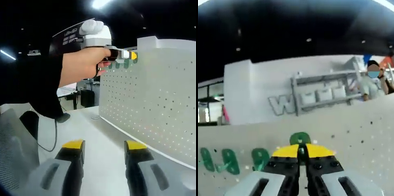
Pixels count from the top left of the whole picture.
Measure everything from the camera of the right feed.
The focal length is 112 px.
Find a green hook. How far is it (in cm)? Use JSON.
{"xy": [299, 139], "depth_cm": 11.9}
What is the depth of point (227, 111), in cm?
214.6
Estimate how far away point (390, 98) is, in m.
0.175
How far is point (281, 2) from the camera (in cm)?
139.3
